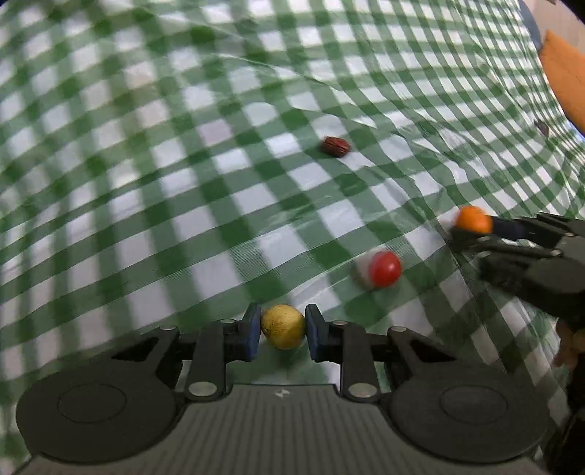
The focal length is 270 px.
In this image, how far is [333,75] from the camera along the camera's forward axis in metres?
0.334

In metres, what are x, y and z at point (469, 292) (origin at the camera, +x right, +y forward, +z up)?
(0.163, 0.195, -0.044)

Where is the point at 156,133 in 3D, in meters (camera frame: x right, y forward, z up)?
(-0.151, 0.280, 0.130)

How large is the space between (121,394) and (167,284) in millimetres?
163

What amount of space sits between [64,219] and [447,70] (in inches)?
25.68

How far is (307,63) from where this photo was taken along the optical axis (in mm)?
320

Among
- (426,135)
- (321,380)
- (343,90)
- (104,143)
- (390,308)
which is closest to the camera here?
(321,380)

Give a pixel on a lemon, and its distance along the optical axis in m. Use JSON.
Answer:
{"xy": [283, 326], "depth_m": 0.128}

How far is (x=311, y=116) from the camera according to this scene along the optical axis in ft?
1.002

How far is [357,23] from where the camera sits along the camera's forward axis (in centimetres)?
31.5

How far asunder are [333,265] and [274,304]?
56mm

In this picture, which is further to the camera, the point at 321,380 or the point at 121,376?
the point at 321,380

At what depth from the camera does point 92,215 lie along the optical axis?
0.241m

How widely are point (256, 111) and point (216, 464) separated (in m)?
0.334

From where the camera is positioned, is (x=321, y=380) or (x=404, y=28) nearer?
(x=321, y=380)

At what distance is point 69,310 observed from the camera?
18.3 centimetres

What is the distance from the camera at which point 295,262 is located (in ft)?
0.707

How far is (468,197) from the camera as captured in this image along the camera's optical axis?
0.256 m

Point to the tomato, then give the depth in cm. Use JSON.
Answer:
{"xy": [384, 268], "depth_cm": 18.8}
